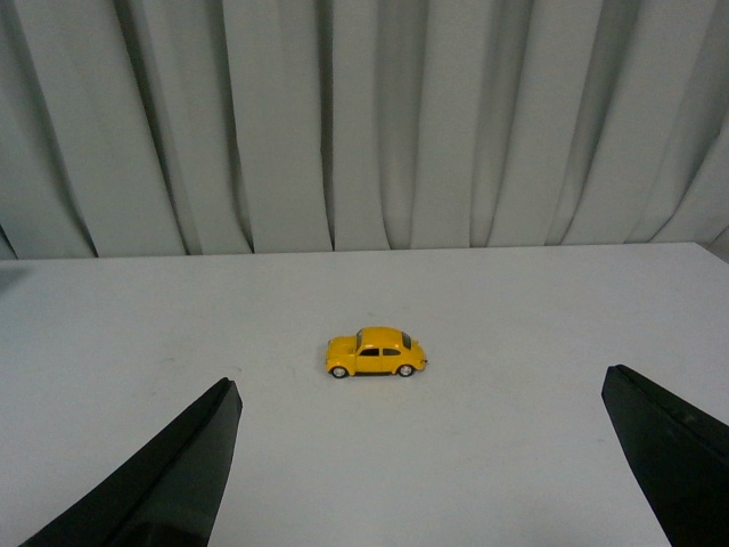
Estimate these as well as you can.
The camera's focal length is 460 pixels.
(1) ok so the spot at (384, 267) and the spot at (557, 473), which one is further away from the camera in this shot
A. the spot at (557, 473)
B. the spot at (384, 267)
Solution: B
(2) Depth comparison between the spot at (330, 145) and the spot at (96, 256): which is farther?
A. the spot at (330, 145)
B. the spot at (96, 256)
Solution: B
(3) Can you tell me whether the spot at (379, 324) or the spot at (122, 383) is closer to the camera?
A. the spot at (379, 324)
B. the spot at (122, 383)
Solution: B
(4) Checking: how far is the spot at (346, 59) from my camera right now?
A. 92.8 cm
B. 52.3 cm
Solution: B
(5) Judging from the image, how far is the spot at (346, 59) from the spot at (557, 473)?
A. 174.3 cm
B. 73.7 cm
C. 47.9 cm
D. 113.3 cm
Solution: C
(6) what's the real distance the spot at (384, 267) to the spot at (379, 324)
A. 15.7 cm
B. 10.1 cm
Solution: A
